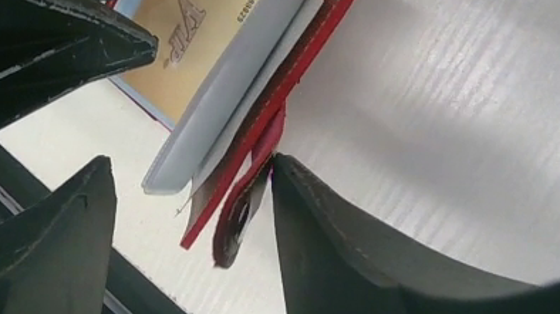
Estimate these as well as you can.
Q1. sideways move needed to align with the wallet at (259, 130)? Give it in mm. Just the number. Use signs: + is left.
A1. -20

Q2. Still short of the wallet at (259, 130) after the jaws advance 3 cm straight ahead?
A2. No

